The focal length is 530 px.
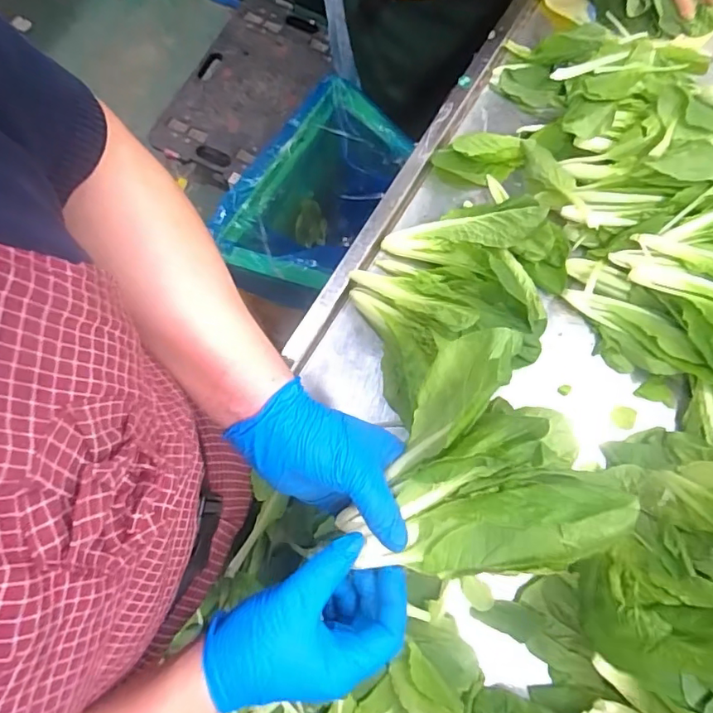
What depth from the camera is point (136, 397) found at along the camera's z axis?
247 mm

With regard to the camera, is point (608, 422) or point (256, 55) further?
point (256, 55)

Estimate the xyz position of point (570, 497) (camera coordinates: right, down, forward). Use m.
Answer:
(0.139, 0.092, 0.336)

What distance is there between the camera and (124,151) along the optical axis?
12.94 inches

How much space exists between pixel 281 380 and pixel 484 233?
0.325 m

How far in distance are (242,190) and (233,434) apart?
59.5 cm

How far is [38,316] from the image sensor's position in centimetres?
20.0

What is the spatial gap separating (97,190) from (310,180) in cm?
68.7

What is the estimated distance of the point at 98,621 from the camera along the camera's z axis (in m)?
0.224

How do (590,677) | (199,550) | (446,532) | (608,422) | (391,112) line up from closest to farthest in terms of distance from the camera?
(446,532) → (199,550) → (590,677) → (608,422) → (391,112)

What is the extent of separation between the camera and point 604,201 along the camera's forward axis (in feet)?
1.842

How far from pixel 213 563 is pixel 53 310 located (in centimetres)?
28.6

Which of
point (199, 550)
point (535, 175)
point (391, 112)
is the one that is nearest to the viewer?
point (199, 550)

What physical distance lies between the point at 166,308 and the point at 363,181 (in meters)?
0.682

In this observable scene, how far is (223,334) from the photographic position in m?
0.346

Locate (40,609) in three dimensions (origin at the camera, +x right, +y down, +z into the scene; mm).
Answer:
(-113, 90, 188)

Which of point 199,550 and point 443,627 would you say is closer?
point 199,550

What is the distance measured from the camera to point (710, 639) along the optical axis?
378 mm

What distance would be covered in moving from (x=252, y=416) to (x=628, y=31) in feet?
2.236

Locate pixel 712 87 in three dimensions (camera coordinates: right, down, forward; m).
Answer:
(0.425, -0.321, 0.627)

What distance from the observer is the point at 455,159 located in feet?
2.024

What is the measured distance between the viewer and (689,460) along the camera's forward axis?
501 millimetres

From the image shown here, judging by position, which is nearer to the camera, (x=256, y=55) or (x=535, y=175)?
(x=535, y=175)
